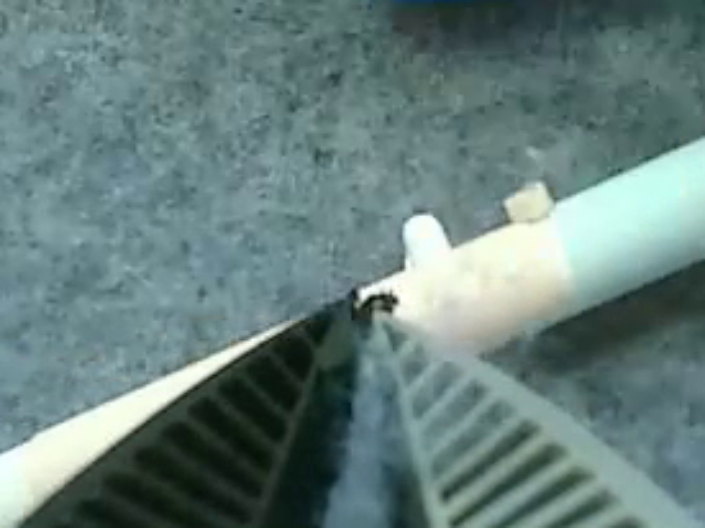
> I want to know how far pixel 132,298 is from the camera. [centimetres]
Roughly 14.3cm from the viewpoint.
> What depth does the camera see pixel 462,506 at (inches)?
Approximately 3.8in.
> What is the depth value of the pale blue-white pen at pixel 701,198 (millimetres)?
I'd estimate 125mm.
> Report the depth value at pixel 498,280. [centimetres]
The depth is 12.7cm.
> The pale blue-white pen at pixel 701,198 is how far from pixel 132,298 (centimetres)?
Straight line: 6.8cm.
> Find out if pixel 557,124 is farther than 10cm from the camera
yep
